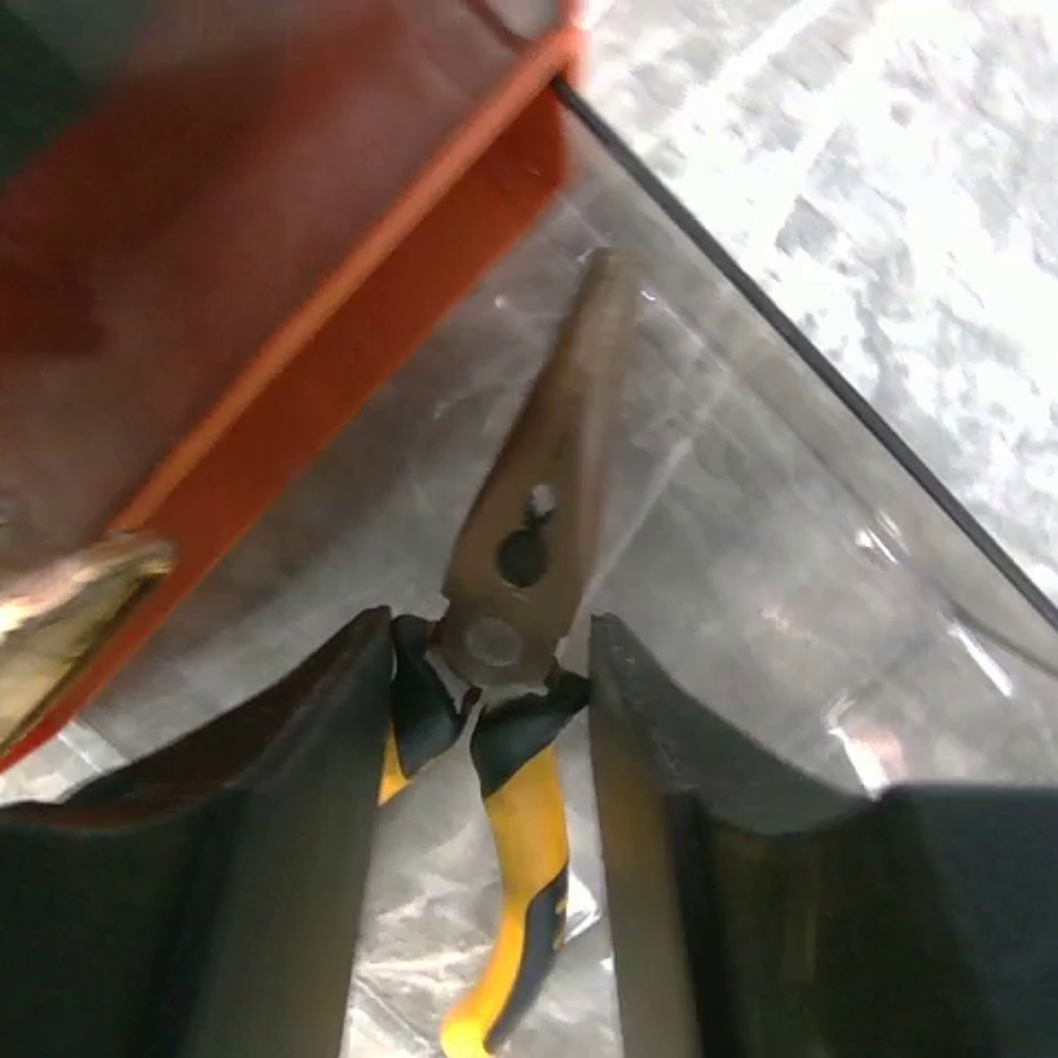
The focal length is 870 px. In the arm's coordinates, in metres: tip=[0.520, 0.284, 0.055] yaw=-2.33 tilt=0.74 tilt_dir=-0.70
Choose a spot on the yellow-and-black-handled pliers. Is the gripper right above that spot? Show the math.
Yellow-and-black-handled pliers: pixel (536, 508)
Spot straight below the gripper: (488, 632)
Offset right in the image: about 0.009 m
Offset up in the image: about 0.022 m
Image right, in the arm's axes = (cos(yaw), sin(yaw)) = (cos(-2.33), sin(-2.33)) = (-0.688, -0.725)
Image up, in the arm's axes = (-sin(yaw), cos(yaw)) = (0.725, -0.688)
Move = offset right * image right + offset up * image up = 0.009 * (-0.688, -0.725) + 0.022 * (0.725, -0.688) = (0.010, -0.022) m
Target = tip + move = (0.520, 0.284) + (0.010, -0.022) = (0.530, 0.262) m
Distance to move = sqrt(0.010^2 + (-0.022)^2) = 0.024 m
Lined up (within 0.02 m)? 0.024 >= 0.02, so no
